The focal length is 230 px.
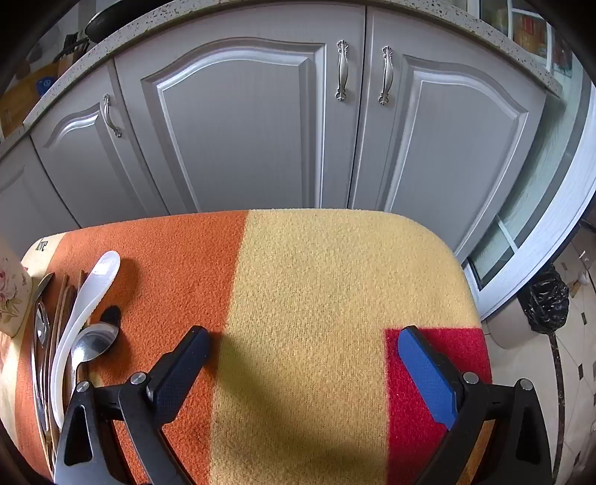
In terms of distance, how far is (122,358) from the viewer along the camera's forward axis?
9.9cm

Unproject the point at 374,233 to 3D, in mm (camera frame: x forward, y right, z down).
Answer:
(152, 52, -21)

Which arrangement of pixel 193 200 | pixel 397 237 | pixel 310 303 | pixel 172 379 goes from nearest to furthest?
pixel 172 379, pixel 310 303, pixel 397 237, pixel 193 200

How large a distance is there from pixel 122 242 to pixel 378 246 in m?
0.21

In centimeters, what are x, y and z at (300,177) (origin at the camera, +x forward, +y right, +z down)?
(43.8, 0.0, -17.5)

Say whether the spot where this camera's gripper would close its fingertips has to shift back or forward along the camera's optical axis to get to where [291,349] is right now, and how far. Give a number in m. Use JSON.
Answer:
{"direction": "back", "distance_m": 0.021}

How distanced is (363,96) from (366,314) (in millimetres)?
355

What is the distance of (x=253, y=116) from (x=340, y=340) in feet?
1.25

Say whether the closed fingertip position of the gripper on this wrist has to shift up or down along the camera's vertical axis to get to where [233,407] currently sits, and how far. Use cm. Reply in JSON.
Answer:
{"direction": "down", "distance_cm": 3.0}

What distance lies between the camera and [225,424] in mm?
85

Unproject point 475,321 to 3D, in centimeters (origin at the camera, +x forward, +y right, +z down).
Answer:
(10.9, 10.9, 3.5)

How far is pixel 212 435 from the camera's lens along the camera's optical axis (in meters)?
0.08

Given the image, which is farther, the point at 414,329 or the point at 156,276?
the point at 156,276

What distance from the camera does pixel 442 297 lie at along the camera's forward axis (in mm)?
121

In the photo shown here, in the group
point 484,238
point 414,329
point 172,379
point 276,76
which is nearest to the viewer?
point 172,379

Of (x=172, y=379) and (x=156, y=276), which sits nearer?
(x=172, y=379)

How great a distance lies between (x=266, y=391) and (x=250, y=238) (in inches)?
3.81

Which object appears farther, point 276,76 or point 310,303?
point 276,76

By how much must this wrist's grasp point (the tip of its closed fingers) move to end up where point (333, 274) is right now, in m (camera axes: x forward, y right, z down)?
(0.004, 0.018, -0.031)

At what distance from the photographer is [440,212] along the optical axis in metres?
0.49

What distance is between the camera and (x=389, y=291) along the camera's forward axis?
4.94 inches

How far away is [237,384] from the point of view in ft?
0.32

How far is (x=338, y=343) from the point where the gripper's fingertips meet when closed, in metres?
0.03

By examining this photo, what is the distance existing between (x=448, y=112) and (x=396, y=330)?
42.0 centimetres

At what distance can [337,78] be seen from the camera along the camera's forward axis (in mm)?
269

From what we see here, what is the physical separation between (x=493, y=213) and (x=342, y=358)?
0.65 m

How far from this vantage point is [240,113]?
1.061ft
